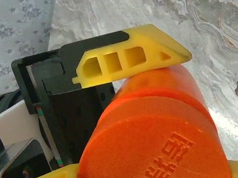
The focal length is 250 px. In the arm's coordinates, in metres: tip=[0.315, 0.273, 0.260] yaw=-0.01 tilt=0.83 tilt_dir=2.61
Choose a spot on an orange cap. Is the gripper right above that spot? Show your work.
Orange cap: at (153, 168)
Going straight down, the gripper lands at: (153, 176)
Error right in the image ≈ 0.011 m
Error up in the image ≈ 0.009 m
Image right, in the arm's axes = (cos(yaw), sin(yaw)) = (cos(-0.01), sin(-0.01)) = (1.000, -0.010)
Image up, in the arm's axes = (-sin(yaw), cos(yaw)) = (0.010, 1.000)
Move = error right * image right + error up * image up = 0.011 * (1.000, -0.010) + 0.009 * (0.010, 1.000) = (0.011, 0.009) m
Goal = tip + move = (0.315, 0.273) + (0.011, 0.009) = (0.326, 0.282) m
Distance to move = sqrt(0.011^2 + 0.009^2) = 0.014 m
Lined up (within 0.02 m)? 0.014 < 0.02, so yes
